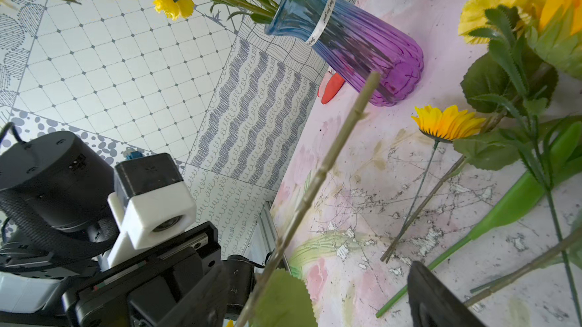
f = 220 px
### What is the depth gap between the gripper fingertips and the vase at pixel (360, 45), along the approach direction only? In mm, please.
253

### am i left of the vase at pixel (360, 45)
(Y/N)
Y.

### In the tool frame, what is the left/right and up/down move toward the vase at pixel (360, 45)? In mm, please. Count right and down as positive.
[57, -72]

